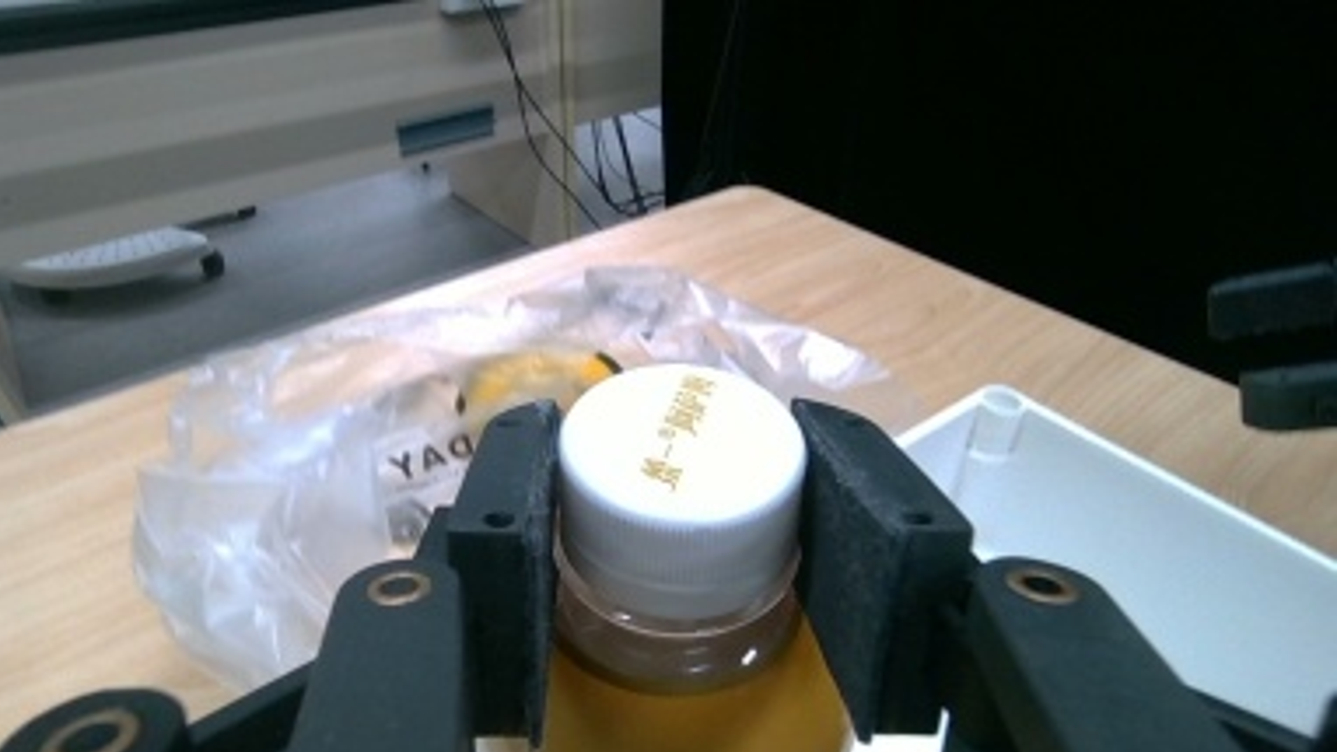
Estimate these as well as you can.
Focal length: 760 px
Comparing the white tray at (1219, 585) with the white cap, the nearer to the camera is the white cap.
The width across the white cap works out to 28mm.
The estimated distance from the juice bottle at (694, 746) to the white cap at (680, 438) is 37mm.
